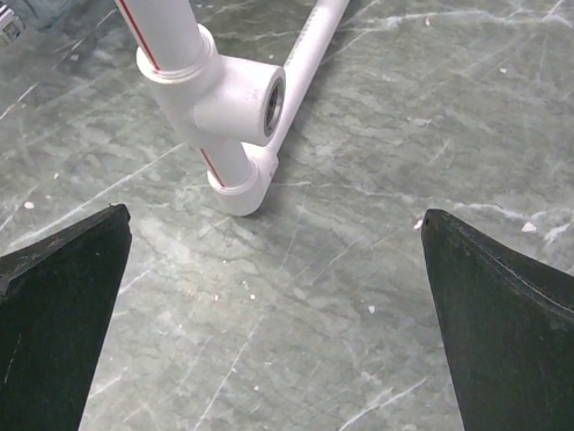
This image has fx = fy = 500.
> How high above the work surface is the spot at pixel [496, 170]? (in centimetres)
Measured up from the work surface, the spot at pixel [496, 170] is at 0.0 centimeters.
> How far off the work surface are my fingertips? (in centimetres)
The fingertips are 19.9 centimeters off the work surface.
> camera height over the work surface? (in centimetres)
The camera is 33.8 centimeters above the work surface.
